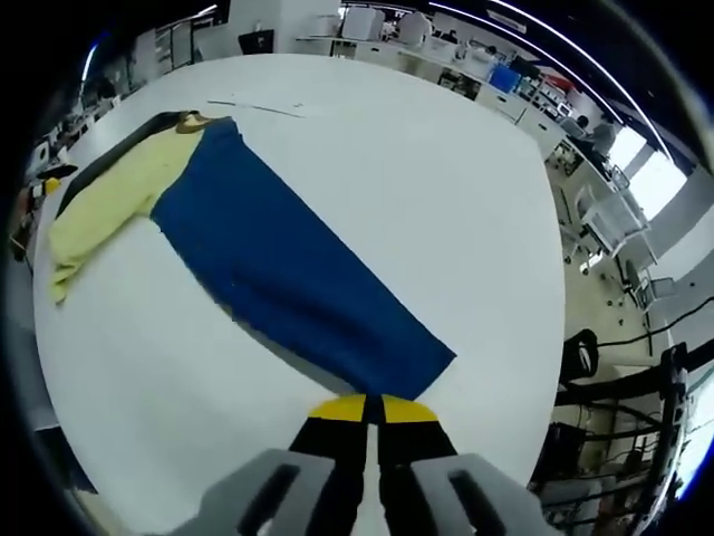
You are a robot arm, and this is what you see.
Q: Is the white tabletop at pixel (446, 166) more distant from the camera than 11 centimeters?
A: Yes.
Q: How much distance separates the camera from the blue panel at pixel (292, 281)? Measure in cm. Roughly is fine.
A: Estimated at 16 centimeters.
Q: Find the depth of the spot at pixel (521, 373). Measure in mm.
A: It's 166 millimeters away.
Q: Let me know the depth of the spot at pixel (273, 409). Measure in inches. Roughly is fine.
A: 5 inches from the camera.
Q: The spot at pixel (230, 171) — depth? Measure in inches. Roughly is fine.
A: Around 8 inches.
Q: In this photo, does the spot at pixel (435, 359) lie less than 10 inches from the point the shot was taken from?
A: Yes.
